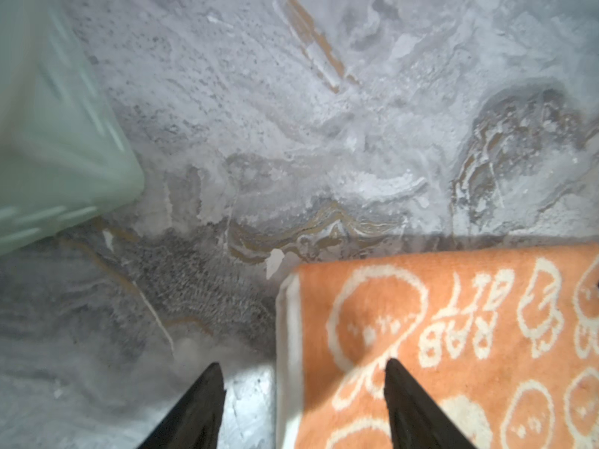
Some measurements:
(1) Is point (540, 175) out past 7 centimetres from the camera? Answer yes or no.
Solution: Yes
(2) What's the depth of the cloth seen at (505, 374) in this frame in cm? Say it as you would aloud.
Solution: Fourteen centimetres
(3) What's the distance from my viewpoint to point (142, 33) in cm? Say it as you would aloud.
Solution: Nine centimetres
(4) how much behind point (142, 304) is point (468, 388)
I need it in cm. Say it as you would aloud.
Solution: Four centimetres
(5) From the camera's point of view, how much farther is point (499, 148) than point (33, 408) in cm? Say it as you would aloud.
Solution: Six centimetres
